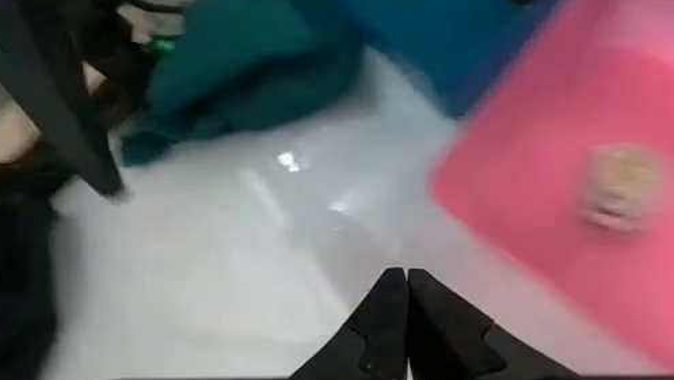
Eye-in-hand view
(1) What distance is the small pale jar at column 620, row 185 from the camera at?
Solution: 21.0 cm or so.
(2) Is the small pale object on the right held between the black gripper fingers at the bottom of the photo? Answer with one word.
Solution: No
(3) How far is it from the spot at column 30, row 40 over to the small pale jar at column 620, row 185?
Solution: Estimated: 24.1 cm.
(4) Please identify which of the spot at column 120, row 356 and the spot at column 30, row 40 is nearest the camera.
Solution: The spot at column 30, row 40 is nearer.
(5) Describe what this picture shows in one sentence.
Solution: A blurry view of a white surface with a dark green cloth-like item, something blue, a pink flat area with a small pale object on it, and black gripper parts at the bottom edge.
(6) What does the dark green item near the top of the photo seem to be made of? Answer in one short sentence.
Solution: It seems to be made of soft fabric.
